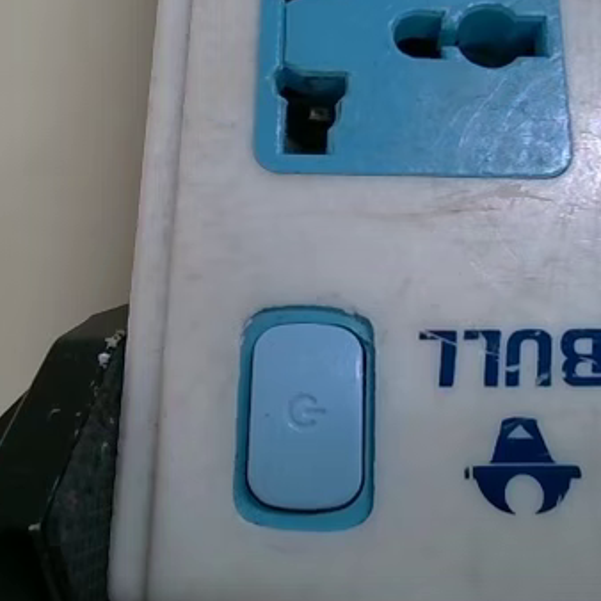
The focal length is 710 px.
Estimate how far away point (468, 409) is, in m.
0.070
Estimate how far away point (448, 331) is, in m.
0.072
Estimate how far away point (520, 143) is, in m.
0.077
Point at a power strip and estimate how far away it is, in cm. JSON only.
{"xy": [409, 399], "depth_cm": 7.1}
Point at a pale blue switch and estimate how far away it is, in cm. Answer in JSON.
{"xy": [306, 377], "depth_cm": 7.1}
